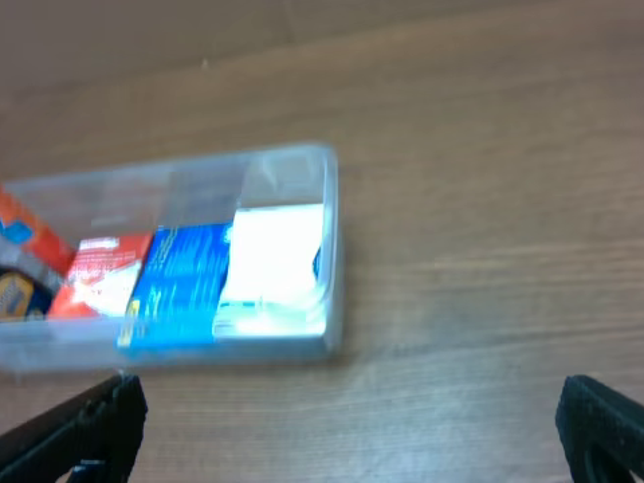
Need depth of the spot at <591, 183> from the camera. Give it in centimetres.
The spot at <591, 183> sits about 36.0 centimetres away.
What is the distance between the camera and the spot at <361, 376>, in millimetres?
The depth is 312 millimetres.
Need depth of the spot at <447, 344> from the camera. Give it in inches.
Maybe 12.2 inches.
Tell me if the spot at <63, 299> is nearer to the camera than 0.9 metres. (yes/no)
Yes
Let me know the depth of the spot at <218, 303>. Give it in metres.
That's 0.328 metres.
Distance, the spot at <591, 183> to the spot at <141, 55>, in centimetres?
Roughly 59.1 centimetres.
